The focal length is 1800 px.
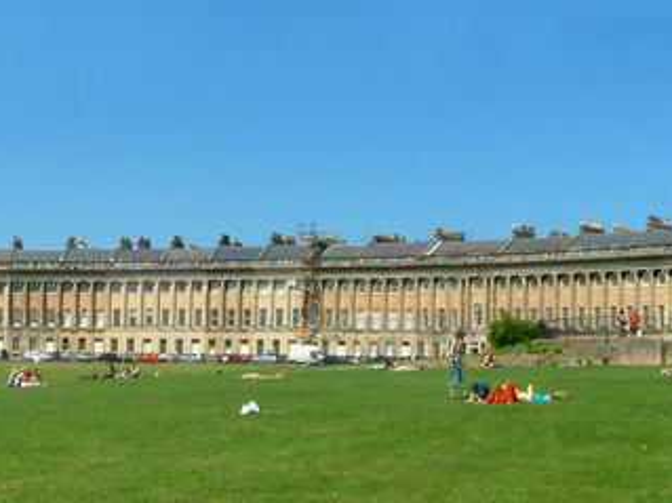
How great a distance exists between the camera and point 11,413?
37514 mm

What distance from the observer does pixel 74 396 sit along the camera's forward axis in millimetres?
44224

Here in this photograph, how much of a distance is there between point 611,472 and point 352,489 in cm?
354

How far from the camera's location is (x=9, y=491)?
24489 mm

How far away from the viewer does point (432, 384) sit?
4665cm

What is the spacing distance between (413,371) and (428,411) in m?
27.9

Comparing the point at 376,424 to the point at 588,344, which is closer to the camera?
the point at 376,424

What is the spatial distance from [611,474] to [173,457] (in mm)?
7202

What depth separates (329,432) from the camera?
30060mm

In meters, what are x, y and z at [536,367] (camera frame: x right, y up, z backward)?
(6.69, -3.88, -59.99)

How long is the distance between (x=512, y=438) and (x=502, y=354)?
4254 cm

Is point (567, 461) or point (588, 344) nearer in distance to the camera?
point (567, 461)

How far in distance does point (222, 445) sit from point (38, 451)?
2.97 metres

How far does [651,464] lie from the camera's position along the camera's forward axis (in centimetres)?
2472

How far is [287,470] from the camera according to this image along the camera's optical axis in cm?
2569

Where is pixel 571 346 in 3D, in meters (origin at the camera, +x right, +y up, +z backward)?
(9.06, -3.64, -68.82)

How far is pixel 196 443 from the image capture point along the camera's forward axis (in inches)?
1161

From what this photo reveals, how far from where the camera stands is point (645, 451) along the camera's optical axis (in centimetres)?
2612

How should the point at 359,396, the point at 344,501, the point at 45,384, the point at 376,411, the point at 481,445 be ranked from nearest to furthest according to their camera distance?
the point at 344,501 < the point at 481,445 < the point at 376,411 < the point at 359,396 < the point at 45,384

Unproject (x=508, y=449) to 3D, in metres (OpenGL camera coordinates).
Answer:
(2.61, -3.00, -27.14)

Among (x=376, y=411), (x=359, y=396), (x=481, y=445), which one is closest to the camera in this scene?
(x=481, y=445)

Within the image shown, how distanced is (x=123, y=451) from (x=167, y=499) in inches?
232
